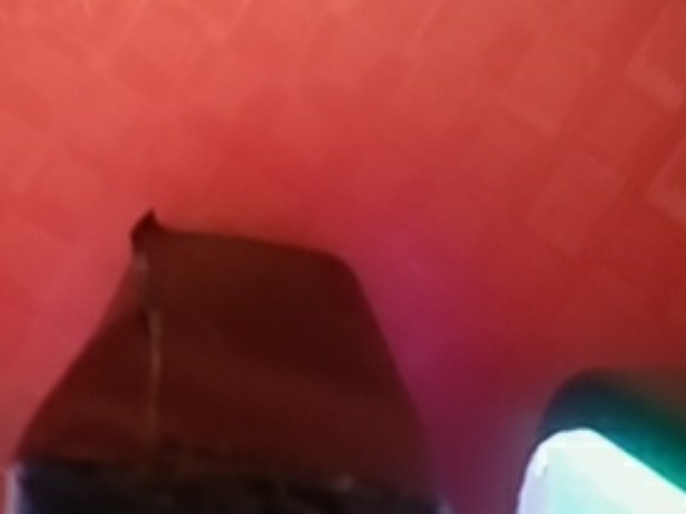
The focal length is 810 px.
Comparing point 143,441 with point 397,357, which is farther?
point 397,357

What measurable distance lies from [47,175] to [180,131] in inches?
0.55

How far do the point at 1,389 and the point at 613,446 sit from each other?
0.057m

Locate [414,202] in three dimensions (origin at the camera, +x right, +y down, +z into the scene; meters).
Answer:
(0.007, -0.005, 0.080)

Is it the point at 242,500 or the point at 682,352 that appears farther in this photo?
the point at 682,352

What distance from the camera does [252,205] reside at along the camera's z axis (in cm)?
7.9

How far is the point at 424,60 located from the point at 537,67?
0.010 m

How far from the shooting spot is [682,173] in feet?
0.270

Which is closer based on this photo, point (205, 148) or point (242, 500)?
point (242, 500)

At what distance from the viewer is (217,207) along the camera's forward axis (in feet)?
0.258

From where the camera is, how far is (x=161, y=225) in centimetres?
7.8

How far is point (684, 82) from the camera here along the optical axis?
80 millimetres

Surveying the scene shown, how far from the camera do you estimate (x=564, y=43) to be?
0.079 meters

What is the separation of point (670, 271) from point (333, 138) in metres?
0.035

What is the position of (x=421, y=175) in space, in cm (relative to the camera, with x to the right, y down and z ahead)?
(0.8, -0.8, 8.0)

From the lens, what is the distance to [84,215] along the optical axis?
0.078 metres

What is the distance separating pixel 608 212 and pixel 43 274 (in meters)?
0.055

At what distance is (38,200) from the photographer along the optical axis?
77 mm

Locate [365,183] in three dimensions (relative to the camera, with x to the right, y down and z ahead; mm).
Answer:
(2, -7, 79)

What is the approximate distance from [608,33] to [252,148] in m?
0.035

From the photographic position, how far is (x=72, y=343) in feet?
0.263
